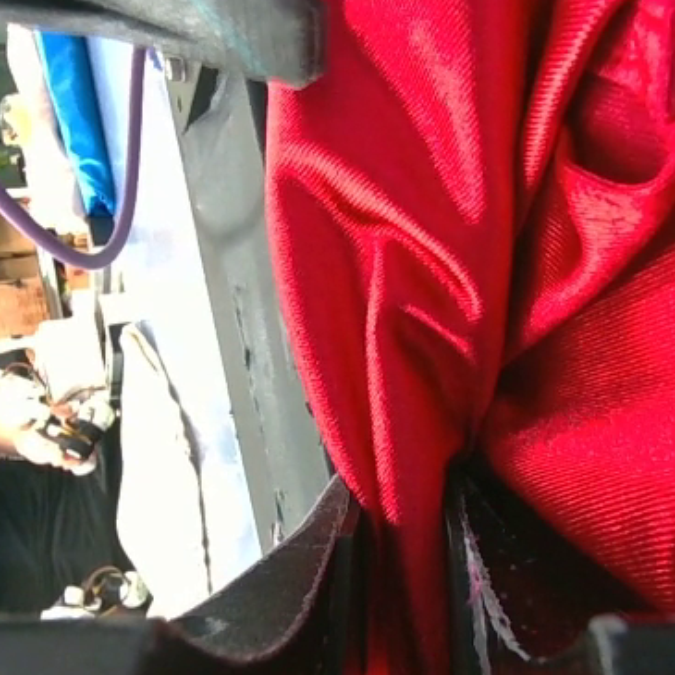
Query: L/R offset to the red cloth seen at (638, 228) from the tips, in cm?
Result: 3.1 to the right
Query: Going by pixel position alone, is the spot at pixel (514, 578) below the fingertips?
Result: yes
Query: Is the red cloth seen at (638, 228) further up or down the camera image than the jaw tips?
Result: up
